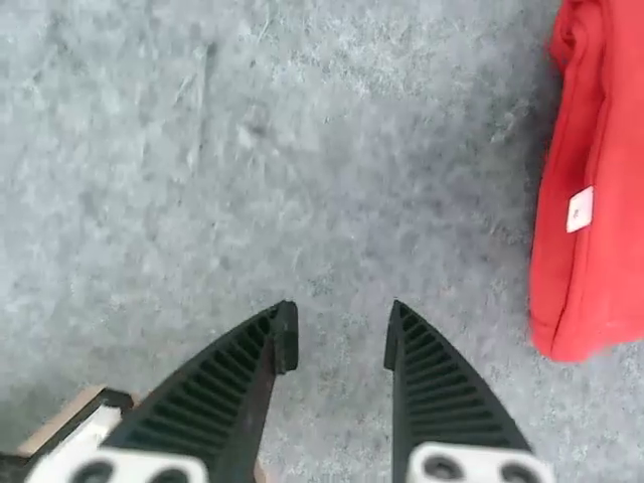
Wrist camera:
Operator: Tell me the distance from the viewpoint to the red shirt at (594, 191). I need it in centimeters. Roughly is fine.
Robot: 19 cm
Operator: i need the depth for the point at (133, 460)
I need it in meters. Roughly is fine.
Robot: 0.07 m
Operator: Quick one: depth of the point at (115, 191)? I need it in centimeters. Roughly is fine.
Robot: 20 cm
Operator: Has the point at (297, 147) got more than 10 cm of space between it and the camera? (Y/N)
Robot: Y
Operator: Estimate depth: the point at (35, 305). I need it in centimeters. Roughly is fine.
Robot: 21 cm
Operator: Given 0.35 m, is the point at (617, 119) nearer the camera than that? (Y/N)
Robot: Y
